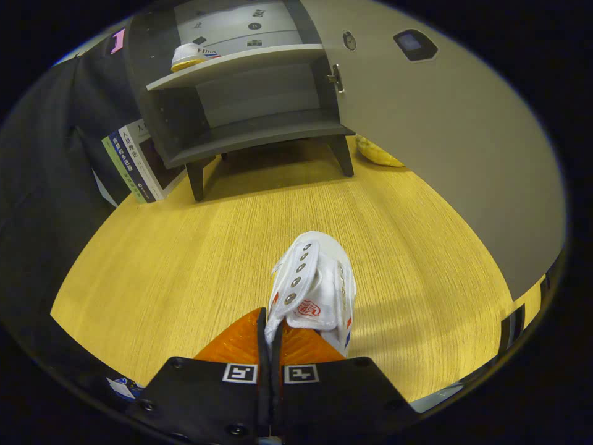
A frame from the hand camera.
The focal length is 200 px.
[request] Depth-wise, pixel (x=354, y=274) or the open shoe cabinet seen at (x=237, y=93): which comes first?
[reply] Pixel (x=354, y=274).
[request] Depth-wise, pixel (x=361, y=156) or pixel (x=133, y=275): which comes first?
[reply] Pixel (x=133, y=275).
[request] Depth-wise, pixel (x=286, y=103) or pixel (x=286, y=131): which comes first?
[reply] Pixel (x=286, y=131).
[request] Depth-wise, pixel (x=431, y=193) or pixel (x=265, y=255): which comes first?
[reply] Pixel (x=265, y=255).
